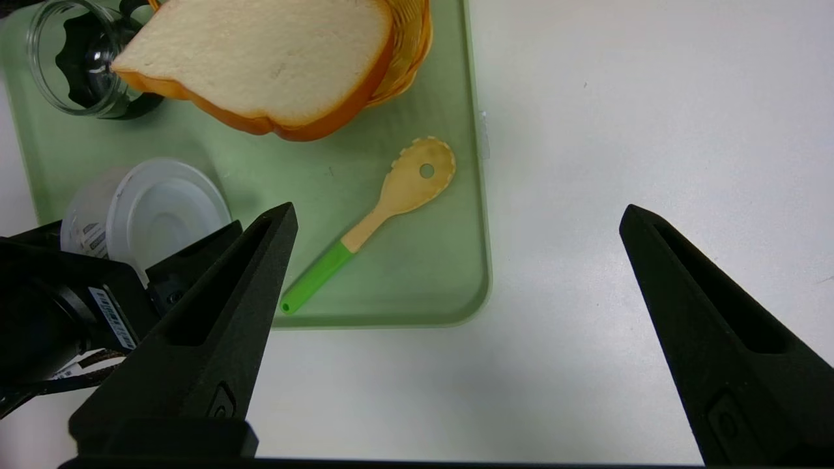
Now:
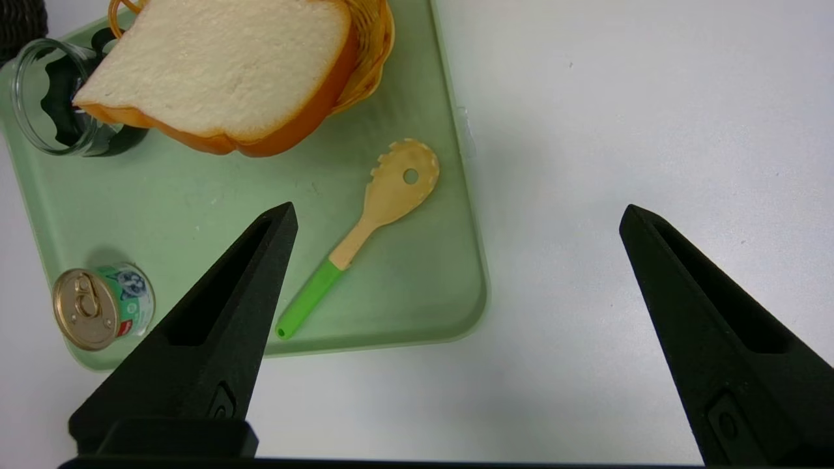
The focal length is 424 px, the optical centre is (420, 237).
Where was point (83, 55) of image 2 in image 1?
[110, 16]
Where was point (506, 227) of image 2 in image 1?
[511, 226]
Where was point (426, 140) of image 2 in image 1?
[445, 138]
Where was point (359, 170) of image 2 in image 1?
[378, 161]
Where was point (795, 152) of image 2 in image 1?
[770, 184]
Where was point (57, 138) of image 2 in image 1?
[70, 96]
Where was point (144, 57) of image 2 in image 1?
[185, 31]
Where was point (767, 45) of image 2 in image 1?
[758, 87]
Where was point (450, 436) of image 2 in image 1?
[440, 413]
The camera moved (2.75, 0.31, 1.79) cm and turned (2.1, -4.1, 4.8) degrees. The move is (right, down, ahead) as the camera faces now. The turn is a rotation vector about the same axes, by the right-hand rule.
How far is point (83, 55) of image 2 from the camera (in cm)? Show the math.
Match in image 1: (110, 16)
Lens distortion: small
Without the rotation = (110, 16) rotated by (-2.1, 4.1, -4.8) degrees = (144, 69)
Parallax in x = 144 − 83 = 61 px
Pixels from centre = 144 − 420 = -276 px
Depth = (focal length × move right − pixels from centre × move ahead) ÷ parallax = (424 × 2.75 − (-276) × 1.79) ÷ 61 = (1166 − (-494.04)) ÷ 61 = 1660.04 ÷ 61 = 27.2 cm
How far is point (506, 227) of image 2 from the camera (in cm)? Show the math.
Match in image 1: (511, 226)
Lens distortion: small
Without the rotation = (511, 226) rotated by (-2.1, 4.1, -4.8) degrees = (543, 232)
Parallax in x = 543 − 506 = 37 px
Pixels from centre = 543 − 420 = 123 px
Depth = (focal length × move right − pixels from centre × move ahead) ÷ parallax = (424 × 2.75 − 123 × 1.79) ÷ 37 = (1166 − 220.17) ÷ 37 = 945.83 ÷ 37 = 25.6 cm
